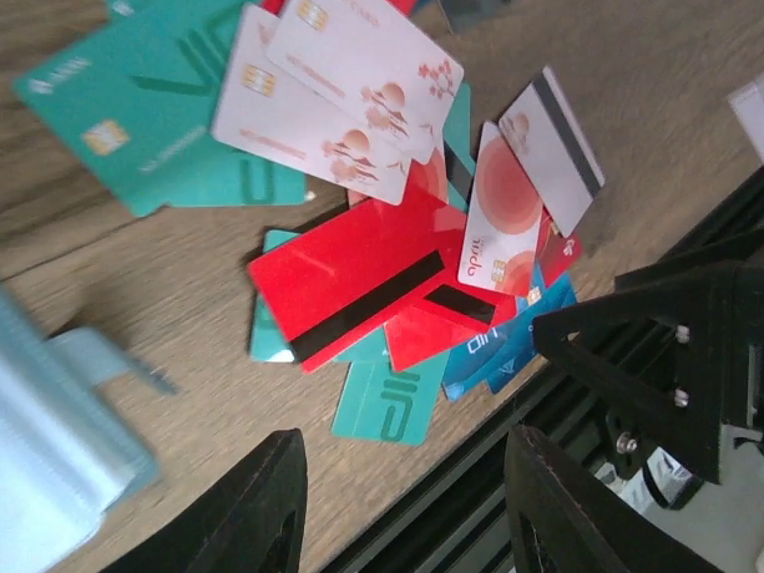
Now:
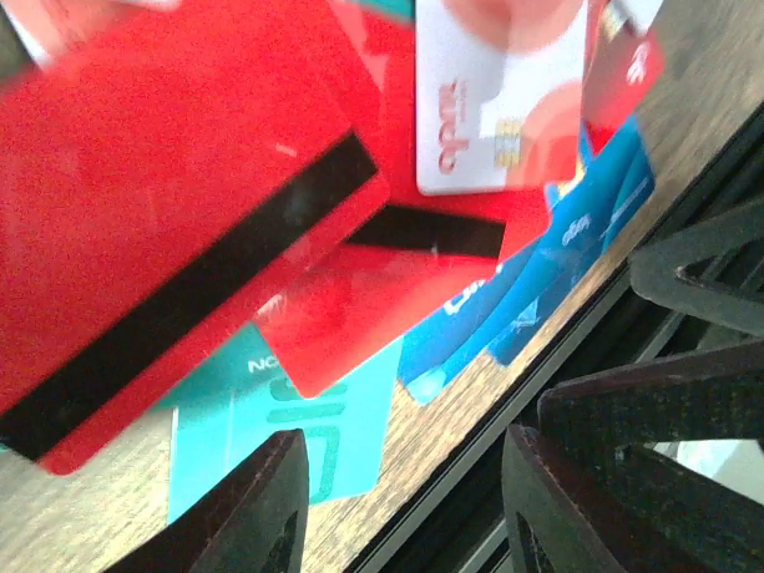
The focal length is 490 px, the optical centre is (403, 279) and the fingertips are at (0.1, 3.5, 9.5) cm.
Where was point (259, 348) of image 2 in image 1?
[384, 342]
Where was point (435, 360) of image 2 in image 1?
[460, 377]
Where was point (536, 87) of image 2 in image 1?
[513, 250]
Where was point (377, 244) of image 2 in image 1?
[437, 302]
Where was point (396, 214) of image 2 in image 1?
[446, 289]
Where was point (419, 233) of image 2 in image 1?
[455, 301]
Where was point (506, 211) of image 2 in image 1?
[495, 302]
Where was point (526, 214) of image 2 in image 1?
[505, 306]
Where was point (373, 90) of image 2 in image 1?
[447, 235]
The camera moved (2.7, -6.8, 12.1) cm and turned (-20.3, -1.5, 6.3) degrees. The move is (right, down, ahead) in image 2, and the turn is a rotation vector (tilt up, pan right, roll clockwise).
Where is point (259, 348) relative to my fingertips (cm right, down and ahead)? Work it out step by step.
Same point in image 1: (384, 342)
Lens distortion: small
Corrected for the turn = (384, 342) rotated by (20.3, 1.5, -6.3) degrees = (394, 168)
Shift in y = 168 − 348 = -180 px
Pixels from centre = 168 − 279 = -111 px
Depth = (focal length × move down − pixels from centre × move ahead) / shift = (490 × (-6.8) − (-111) × 12.1) / (-180) = (-3332 − (-1343.1)) / (-180) = -1988.9 / (-180) = 11.0 cm
Right of the camera = (x − centre x) × depth / focal length = (259 − 403) × 11.0 / 490 = -3.2 cm
Down from the camera = (y − centre y) × depth / focal length = (348 − 279) × 11.0 / 490 = 1.5 cm
From the fingertips = (right, down, depth) − fingertips = (-3.2, 1.5, 11.0) − (0.1, 3.5, 9.5) = (-3.3, -2.0, 1.5) cm
Between the fingers? no
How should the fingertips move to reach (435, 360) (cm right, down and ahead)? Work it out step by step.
Same point in image 1: (460, 377)
Lens distortion: small
Corrected for the turn = (460, 377) rotated by (20.3, 1.5, -6.3) degrees = (474, 194)
Shift in y = 194 − 360 = -166 px
Pixels from centre = 194 − 279 = -85 px
Depth = (focal length × move down − pixels from centre × move ahead) / shift = (490 × (-6.8) − (-85) × 12.1) / (-166) = (-3332 − (-1028.5)) / (-166) = -2303.5 / (-166) = 13.9 cm
Right of the camera = (x − centre x) × depth / focal length = (435 − 403) × 13.9 / 490 = 0.9 cm
Down from the camera = (y − centre y) × depth / focal length = (360 − 279) × 13.9 / 490 = 2.3 cm
From the fingertips = (right, down, depth) − fingertips = (0.9, 2.3, 13.9) − (0.1, 3.5, 9.5) = (0.8, -1.2, 4.4) cm
Between the fingers? no
